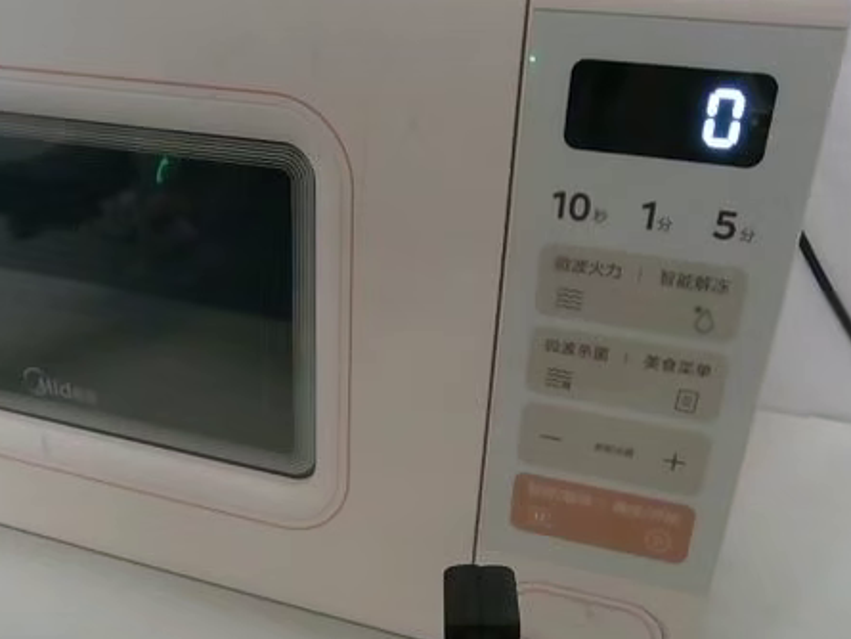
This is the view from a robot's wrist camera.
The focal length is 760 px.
From where the camera stands, is the orange rectangular button near (603, 521) or the lit display near (672, 113) closer?
the lit display
distance from the lit display near (672, 113) to the control panel near (643, 303)? In mm, please. A rough figure will do.
approximately 54 mm
Edge to edge, how wide is the lit display near (672, 113)? In mm, please. A rough figure will do.
approximately 23 mm
Give an estimate of the overall length of the orange rectangular button near (603, 521). In mm, please. A rough figure will do.
approximately 59 mm
Let me know the depth of the control panel near (643, 303). In mm, please. A rough figure will do.
approximately 219 mm
I'd like the real length of the lit display near (672, 113), please. In mm, please. A rough figure will do.
approximately 53 mm
